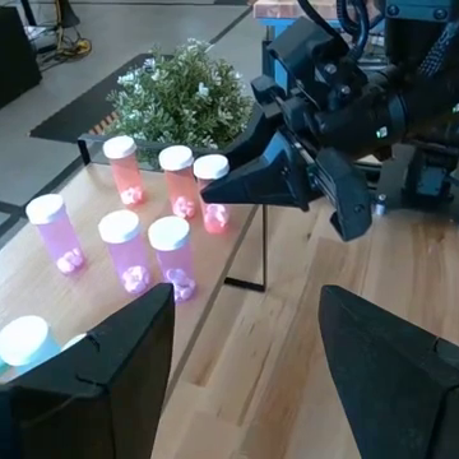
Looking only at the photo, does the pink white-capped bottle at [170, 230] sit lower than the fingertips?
No.
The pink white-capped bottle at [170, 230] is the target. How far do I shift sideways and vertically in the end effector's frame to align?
It's 4.1 cm to the left and 3.4 cm down.
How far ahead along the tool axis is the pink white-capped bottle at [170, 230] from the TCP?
About 15.5 cm along the axis.
